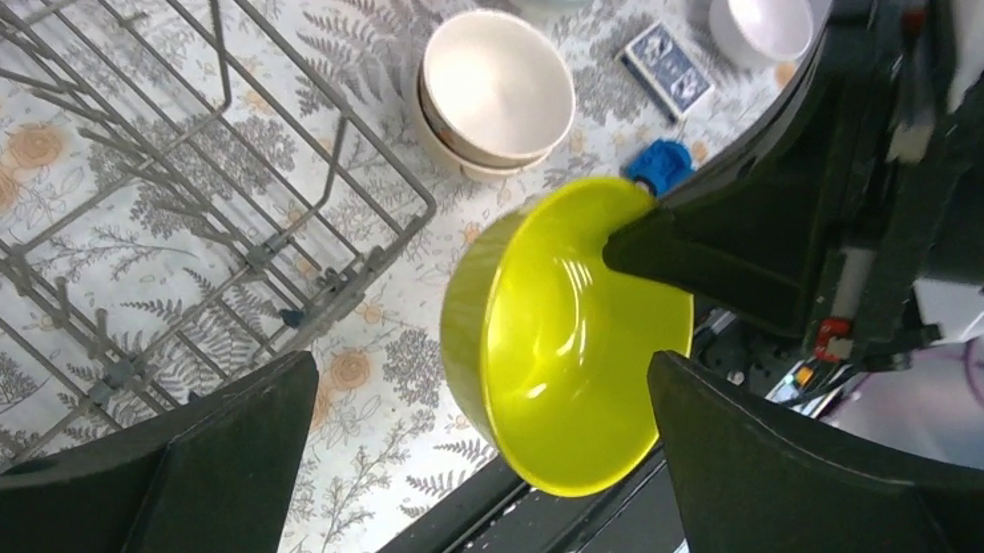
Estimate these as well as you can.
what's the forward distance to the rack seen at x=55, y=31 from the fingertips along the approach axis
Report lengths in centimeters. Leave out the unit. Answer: 29.8
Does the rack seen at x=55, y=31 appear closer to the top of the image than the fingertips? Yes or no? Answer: yes
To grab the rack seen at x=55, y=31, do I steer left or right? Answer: left
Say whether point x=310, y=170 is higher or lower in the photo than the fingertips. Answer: higher
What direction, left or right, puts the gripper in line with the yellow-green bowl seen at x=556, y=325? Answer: right
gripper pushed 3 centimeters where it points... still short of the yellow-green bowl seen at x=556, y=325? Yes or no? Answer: yes
